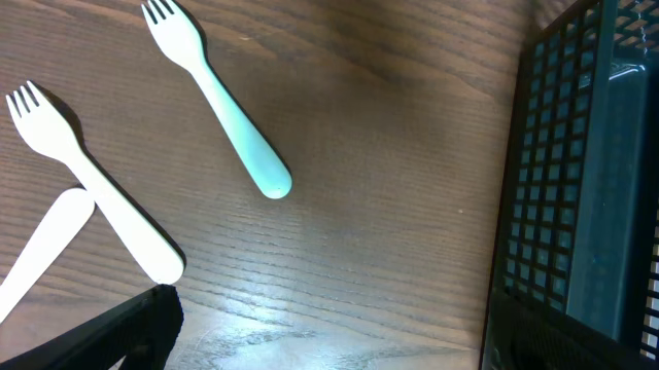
side offset the black basket located at (578, 256) (metres; use signs: + is right): 0.121
vertical aim offset for the white fork located at (42, 124), gripper frame (metres; use signs: + is up): 0.015
left/right shift for the white fork located at (42, 124) (metres; use signs: + is right): -0.182
